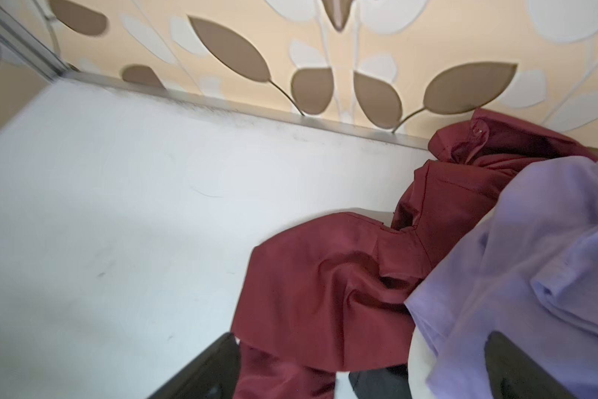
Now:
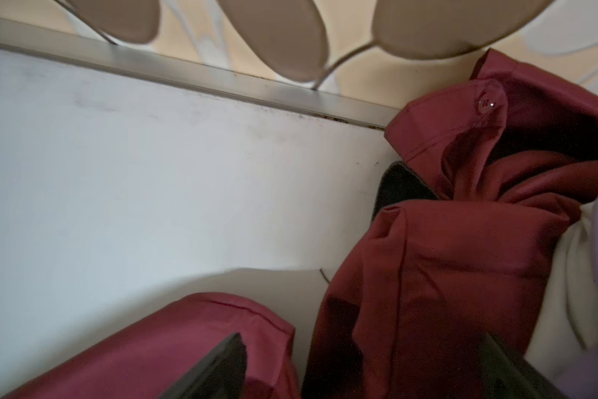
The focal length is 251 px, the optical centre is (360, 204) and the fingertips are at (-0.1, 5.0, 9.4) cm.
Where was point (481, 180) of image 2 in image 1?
[469, 162]
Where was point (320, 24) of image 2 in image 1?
[398, 101]
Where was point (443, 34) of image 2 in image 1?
[457, 102]
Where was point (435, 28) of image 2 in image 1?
[453, 100]
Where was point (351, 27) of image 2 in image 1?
[413, 102]
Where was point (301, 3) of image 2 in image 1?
[390, 92]
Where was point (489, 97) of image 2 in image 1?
[478, 128]
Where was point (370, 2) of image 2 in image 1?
[421, 92]
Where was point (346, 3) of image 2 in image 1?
[411, 93]
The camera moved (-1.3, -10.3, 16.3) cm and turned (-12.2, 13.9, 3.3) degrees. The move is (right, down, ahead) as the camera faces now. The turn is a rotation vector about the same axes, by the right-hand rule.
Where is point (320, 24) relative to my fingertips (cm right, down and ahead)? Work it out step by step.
In image 1: (398, 101)
Lens distortion: small
Corrected for the turn = (398, 101) rotated by (12.2, -13.9, -3.3) degrees = (329, 31)
Shift in x = 329 - 320 = 9 px, too small to triangulate
Estimated depth ≈ 16.1 cm
Right of the camera ≈ -2.6 cm
Down from the camera ≈ -10.8 cm
Offset = (right, down, depth) - fingertips = (-2.6, -10.8, 16.1) - (-0.1, 5.0, 9.4) = (-2.5, -15.8, 6.7) cm
Between the fingers? no
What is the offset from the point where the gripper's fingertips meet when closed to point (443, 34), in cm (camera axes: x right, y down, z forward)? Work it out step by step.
In image 1: (457, 102)
Lens distortion: small
Corrected for the turn = (457, 102) rotated by (12.2, -13.9, -3.3) degrees = (391, 37)
Shift in x = 391 - 443 = -52 px
Pixels from centre = 391 - 360 = 31 px
Depth = (focal length · move right - pixels from centre · move ahead) / shift = (251 · (-1.3) - 31 · 16.3) / (-52) = (-326.3 - 505.3) / (-52) = -831.6 / (-52) = 16.0 cm
Right of the camera ≈ 5.3 cm
Down from the camera ≈ -10.2 cm
Offset = (right, down, depth) - fingertips = (5.3, -10.2, 16.0) - (-0.1, 5.0, 9.4) = (5.4, -15.2, 6.6) cm
Between the fingers? no
